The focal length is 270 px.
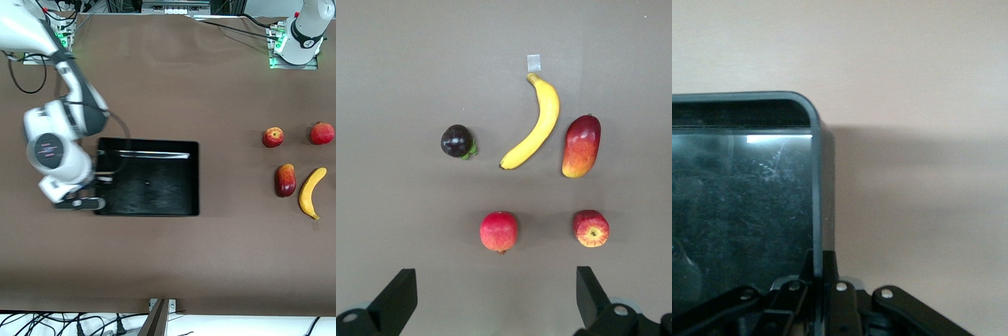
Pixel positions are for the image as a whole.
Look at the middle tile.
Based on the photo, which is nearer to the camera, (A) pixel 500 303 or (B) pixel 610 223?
(B) pixel 610 223

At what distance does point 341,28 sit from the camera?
539mm

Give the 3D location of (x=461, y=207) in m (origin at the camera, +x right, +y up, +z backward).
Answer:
(-0.090, -0.085, -0.585)

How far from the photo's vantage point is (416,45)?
1.740 ft

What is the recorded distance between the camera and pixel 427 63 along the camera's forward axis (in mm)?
535

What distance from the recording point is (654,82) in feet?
1.636

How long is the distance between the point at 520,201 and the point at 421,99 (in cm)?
28.8

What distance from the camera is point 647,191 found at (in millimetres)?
538

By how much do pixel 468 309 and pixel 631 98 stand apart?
582 millimetres

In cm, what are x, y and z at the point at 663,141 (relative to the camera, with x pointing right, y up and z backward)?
(31.2, 5.1, -51.6)

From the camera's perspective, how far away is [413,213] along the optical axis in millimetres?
600

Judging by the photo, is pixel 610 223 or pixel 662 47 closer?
pixel 662 47

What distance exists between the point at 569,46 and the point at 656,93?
0.618ft

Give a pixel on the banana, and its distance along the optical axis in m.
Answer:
(537, 127), 0.507 m

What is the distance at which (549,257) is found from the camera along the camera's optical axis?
0.587 m

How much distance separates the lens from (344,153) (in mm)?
589

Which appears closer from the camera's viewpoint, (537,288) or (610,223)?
(610,223)
